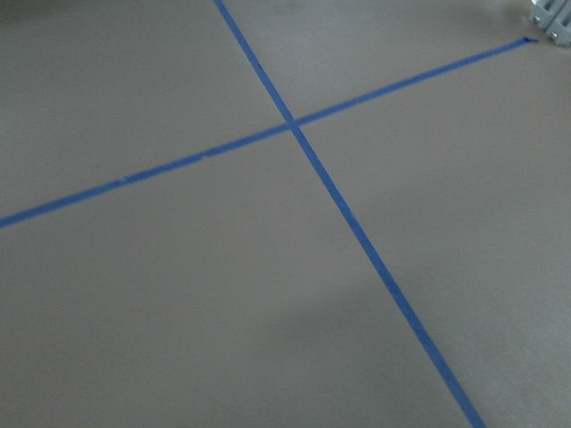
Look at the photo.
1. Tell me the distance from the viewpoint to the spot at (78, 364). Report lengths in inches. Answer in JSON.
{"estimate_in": 13.1}
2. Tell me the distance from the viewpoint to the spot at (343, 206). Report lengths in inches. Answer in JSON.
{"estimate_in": 16.4}
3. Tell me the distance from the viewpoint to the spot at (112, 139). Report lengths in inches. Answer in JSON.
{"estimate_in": 17.7}
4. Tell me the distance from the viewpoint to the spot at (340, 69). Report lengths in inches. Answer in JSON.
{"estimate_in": 20.4}
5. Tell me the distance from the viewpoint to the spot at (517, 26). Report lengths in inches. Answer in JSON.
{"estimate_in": 22.6}
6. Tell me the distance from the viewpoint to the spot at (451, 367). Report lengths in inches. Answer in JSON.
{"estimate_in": 13.5}
